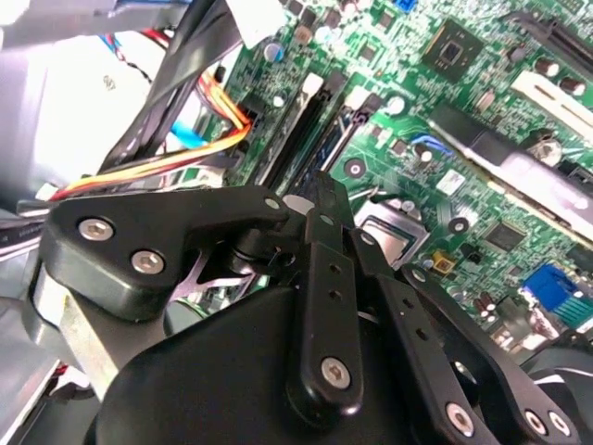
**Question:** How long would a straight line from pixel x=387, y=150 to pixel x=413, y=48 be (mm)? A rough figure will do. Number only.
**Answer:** 51

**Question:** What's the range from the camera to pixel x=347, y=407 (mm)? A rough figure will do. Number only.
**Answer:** 61

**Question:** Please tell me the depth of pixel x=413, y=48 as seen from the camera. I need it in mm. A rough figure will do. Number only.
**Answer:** 171

